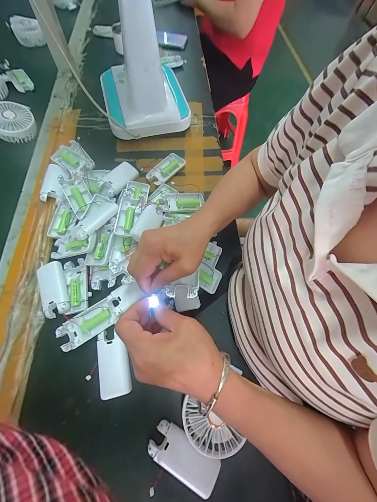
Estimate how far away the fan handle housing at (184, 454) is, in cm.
27.9
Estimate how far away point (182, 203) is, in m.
0.416
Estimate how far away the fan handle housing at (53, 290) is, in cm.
35.7
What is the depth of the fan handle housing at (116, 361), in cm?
32.1
